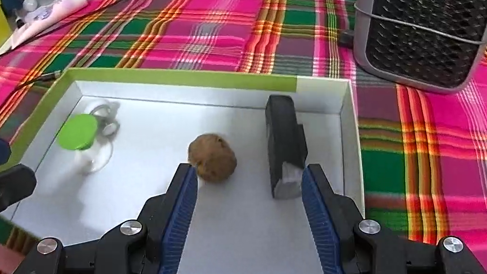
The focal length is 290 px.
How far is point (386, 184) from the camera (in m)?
0.170
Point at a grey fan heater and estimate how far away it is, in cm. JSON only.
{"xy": [429, 8], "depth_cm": 17.3}
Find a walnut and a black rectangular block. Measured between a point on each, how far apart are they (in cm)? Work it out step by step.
Walnut: at (211, 157), depth ≈ 16.7 cm
Black rectangular block: at (283, 145), depth ≈ 16.6 cm
Offset in the image plane ≈ 4.3 cm
Depth offset = 16.7 − 16.6 = 0.1 cm
Distance = √(offset in the image plane² + depth offset²) = √(4.3² + 0.1²) = 4.3 cm
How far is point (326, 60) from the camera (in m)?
0.258
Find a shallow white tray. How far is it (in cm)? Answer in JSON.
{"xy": [348, 140], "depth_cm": 17.8}
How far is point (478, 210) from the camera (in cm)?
14.3
